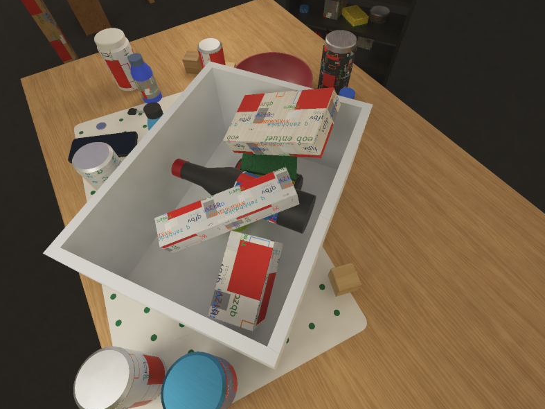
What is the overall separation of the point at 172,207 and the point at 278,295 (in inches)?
10.17

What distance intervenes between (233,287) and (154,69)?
671 mm

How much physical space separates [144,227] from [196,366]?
0.252 metres

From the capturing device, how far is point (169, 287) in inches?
19.50

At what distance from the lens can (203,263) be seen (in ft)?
1.692

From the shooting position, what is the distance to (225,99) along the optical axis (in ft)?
1.899

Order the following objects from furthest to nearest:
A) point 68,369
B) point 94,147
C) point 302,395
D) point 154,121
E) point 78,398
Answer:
point 68,369 → point 154,121 → point 94,147 → point 302,395 → point 78,398

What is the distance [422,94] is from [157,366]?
186.1 centimetres

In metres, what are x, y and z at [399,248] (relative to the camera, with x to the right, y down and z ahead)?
(0.227, 0.079, 0.526)

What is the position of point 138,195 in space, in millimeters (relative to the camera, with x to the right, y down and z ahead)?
(-207, -15, 457)

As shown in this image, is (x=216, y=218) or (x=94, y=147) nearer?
(x=216, y=218)

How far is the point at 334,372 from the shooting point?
431 millimetres

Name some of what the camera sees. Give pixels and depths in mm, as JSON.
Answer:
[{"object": "block", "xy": [344, 279], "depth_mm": 462}, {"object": "box", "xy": [226, 211], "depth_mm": 383}, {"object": "can", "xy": [199, 385], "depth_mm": 332}]

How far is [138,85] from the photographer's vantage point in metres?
0.685

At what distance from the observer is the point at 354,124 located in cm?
50.0

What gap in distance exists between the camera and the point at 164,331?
46.3 centimetres

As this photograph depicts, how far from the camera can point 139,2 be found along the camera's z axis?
228.8cm

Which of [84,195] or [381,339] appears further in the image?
[84,195]
